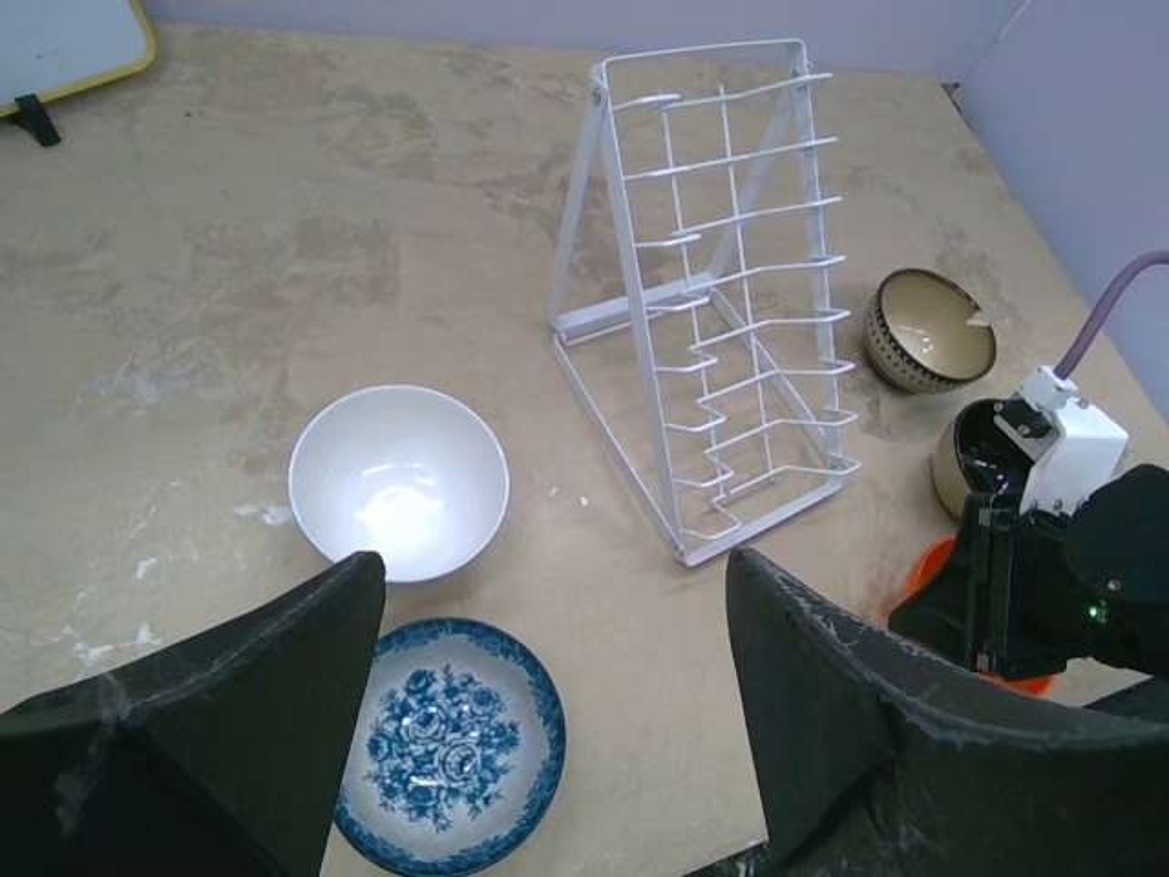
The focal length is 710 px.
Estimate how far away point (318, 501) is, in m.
0.395
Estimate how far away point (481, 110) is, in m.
0.631
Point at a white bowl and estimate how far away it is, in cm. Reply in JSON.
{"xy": [395, 470], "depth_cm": 42.3}
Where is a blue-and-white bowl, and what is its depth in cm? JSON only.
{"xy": [457, 757], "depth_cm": 38.4}
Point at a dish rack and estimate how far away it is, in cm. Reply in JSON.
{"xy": [727, 448], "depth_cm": 54.2}
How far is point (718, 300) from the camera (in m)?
0.596
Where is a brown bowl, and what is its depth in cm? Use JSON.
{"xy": [932, 342], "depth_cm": 62.4}
